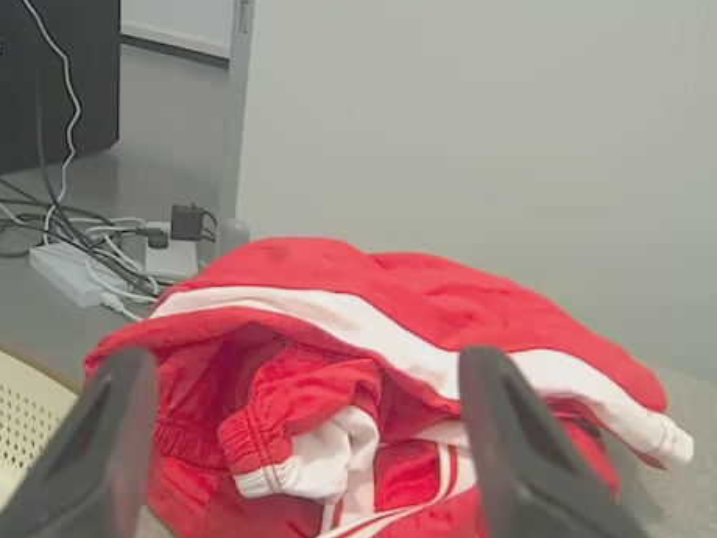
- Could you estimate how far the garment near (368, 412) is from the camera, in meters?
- 0.302 m
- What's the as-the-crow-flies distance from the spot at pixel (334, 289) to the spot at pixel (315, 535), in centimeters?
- 10.5 cm
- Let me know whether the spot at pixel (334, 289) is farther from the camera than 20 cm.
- Yep
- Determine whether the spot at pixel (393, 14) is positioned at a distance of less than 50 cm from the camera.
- Nope
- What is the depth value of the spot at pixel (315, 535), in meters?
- 0.288 m
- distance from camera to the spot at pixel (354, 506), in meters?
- 0.305 m
